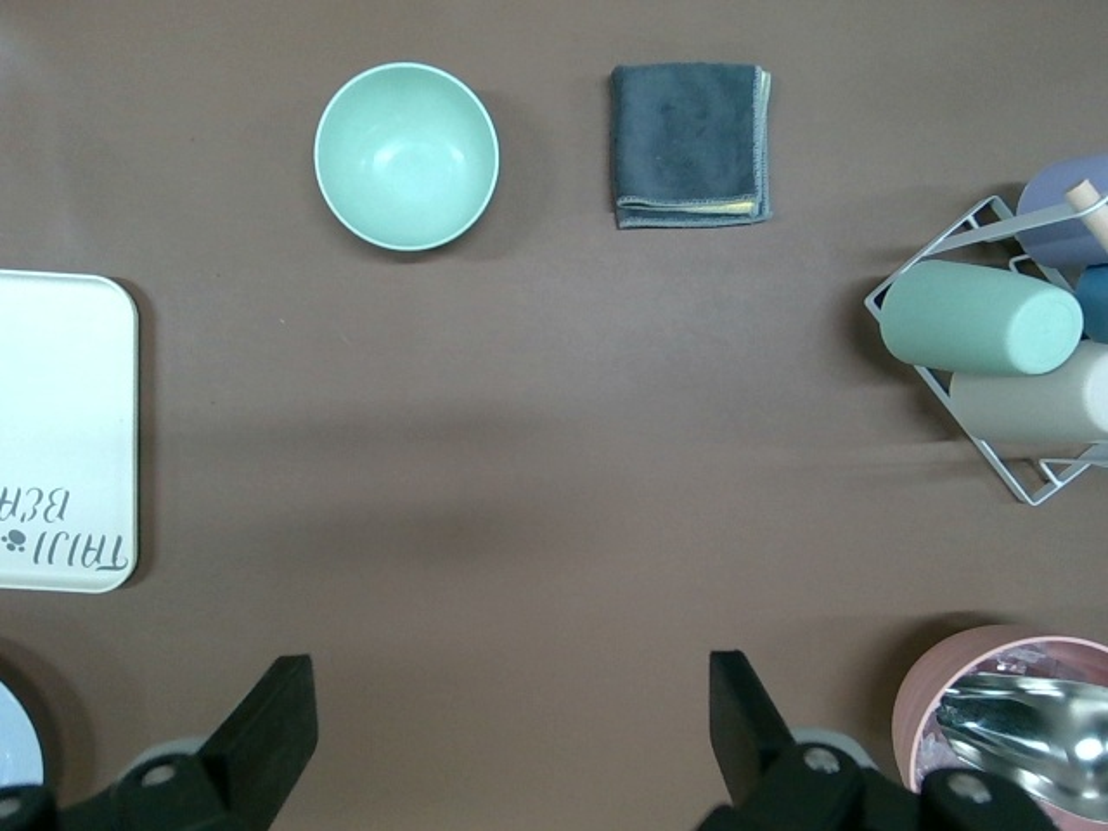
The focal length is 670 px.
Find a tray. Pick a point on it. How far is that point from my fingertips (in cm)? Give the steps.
Where the fingertips would meet: at (514, 662), depth ≈ 16.4 cm
Tray: at (66, 324), depth ≈ 54.8 cm
Forward = object depth − fingertip depth = 54.8 − 16.4 = 38.4 cm
Right of the fingertips ≈ -39.5 cm
Down from the fingertips ≈ -13.7 cm
Straight-line distance = √(forward² + right² + down²) = √(38.4² + (-39.5)² + (-13.7)²) = 56.8 cm
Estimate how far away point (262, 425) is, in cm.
55.9
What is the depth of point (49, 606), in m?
0.574
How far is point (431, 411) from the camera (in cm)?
55.8
